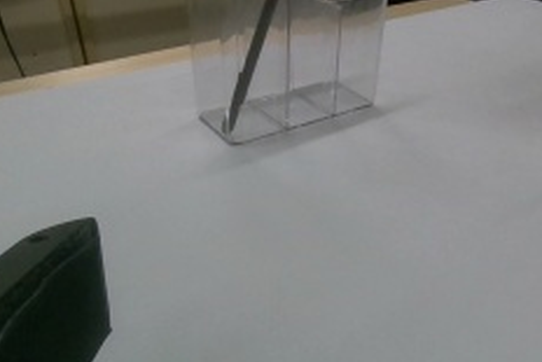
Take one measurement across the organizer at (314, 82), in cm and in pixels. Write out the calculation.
True size ≈ 13.4 cm
Opposite edges: (192, 58), (382, 38)
Size in the image = √((382 - 192)² + (58 - 38)²) = 191 px
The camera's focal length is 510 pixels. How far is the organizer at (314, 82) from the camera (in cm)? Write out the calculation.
Distance = focal length · true size / size in the image = 510 · 13.4 / 191 = 35.8 cm
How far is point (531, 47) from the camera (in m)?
0.51
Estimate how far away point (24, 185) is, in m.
0.30
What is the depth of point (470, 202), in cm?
29.1
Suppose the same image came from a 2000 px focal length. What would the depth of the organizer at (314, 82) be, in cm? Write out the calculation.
Distance = focal length · true size / size in the image = 2000 · 13.4 / 191 = 140.3 cm
